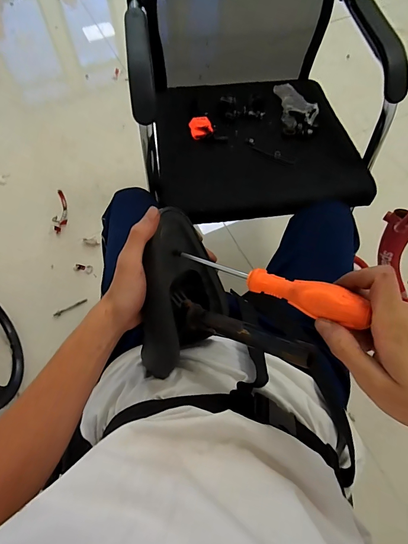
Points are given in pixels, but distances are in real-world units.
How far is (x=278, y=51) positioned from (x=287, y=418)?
1.30m

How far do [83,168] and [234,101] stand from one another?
2.370 feet

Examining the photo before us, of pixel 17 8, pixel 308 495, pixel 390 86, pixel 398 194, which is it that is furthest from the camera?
pixel 17 8

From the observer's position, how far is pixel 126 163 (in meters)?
1.31

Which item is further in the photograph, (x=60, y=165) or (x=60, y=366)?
(x=60, y=165)

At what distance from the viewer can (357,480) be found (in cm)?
89.5

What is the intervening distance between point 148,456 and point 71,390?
0.10 meters

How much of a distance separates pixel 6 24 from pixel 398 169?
2153mm

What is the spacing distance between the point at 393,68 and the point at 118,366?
2.352 ft

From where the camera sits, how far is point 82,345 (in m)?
0.34

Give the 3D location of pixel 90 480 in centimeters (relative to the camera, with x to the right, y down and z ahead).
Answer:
(-9.5, 17.5, 28.0)

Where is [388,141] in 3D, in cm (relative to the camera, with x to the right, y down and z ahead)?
(78.1, -55.3, 141.0)

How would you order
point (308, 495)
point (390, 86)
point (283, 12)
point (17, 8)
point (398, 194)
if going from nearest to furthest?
point (308, 495)
point (390, 86)
point (283, 12)
point (398, 194)
point (17, 8)

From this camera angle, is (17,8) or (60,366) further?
(17,8)

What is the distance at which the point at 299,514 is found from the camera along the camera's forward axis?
0.931 ft

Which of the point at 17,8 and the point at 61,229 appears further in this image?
the point at 17,8

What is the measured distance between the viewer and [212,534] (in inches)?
9.66

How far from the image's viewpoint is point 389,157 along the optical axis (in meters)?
1.32

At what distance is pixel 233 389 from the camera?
381 millimetres

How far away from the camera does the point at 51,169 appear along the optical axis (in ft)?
4.27

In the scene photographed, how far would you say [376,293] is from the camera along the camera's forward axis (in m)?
0.24

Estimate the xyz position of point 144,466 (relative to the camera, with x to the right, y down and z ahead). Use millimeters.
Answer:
(-52, 169, 291)

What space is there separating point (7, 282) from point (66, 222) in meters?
0.28
